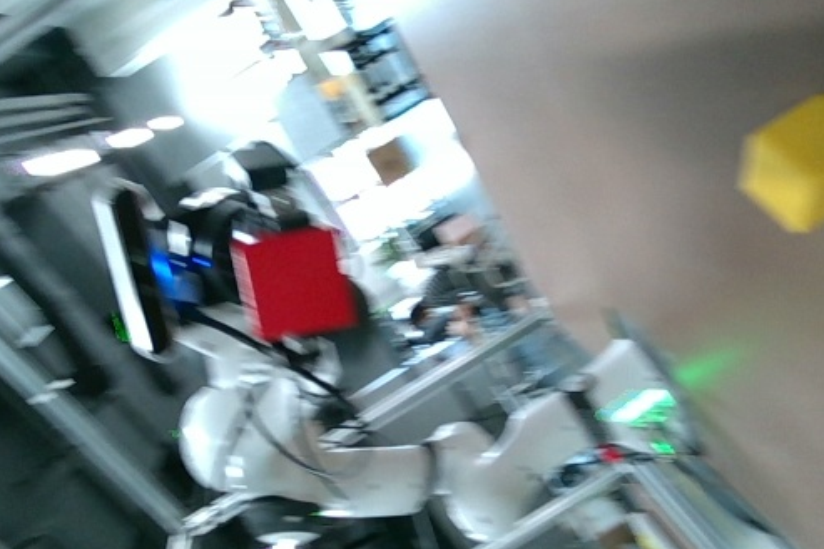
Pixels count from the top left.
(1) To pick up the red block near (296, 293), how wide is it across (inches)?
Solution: About 2.1 inches.
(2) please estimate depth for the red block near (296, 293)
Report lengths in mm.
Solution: About 327 millimeters.
